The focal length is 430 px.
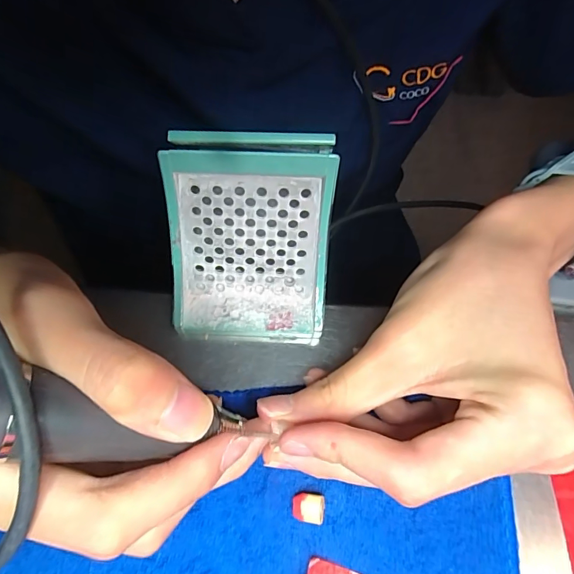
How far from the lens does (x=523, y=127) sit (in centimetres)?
121.7

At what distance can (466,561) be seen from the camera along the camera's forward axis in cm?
18.4

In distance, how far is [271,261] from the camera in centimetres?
20.6

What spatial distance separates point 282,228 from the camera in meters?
0.20

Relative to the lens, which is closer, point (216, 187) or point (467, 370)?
point (467, 370)

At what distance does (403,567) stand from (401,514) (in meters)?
0.02

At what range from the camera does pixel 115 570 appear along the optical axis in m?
0.17

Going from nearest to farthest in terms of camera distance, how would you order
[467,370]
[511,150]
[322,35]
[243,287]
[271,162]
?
[467,370], [271,162], [243,287], [322,35], [511,150]

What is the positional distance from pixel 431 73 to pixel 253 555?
0.941 feet

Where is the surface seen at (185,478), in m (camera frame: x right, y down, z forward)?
(-0.030, 0.056, 0.126)

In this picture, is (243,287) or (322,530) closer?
(322,530)

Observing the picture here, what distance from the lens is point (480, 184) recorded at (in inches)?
49.97

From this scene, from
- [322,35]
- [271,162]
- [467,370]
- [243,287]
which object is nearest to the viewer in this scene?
[467,370]

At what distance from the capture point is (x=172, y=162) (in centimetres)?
17.1

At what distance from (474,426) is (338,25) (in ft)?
0.71

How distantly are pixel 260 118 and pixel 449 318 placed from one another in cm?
17.2

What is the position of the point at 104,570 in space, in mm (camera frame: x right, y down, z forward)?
(-76, 117, 174)

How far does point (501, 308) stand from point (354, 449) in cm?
7.4

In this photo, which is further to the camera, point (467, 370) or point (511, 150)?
point (511, 150)

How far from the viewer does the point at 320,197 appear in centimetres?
19.0

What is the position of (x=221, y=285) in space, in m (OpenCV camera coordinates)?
(-0.033, -0.001, 0.211)

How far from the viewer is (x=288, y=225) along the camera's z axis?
7.73 inches
